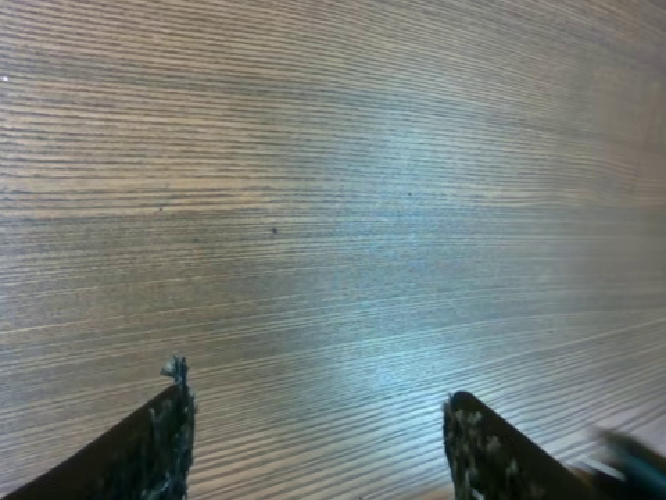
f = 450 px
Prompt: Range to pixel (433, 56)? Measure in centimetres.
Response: Approximately 24.4 cm.

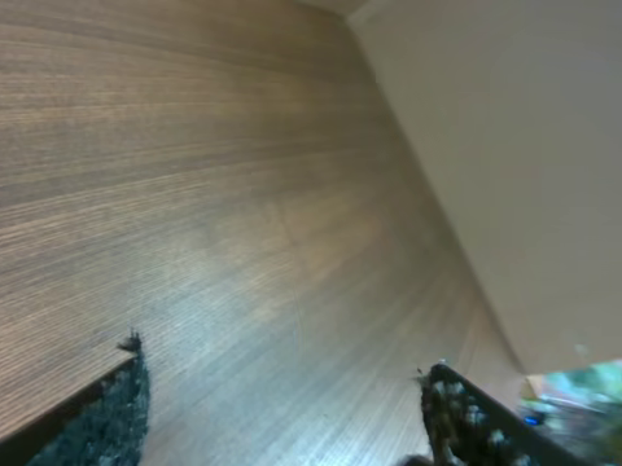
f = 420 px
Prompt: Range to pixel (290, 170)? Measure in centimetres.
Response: Approximately 48.9 cm.

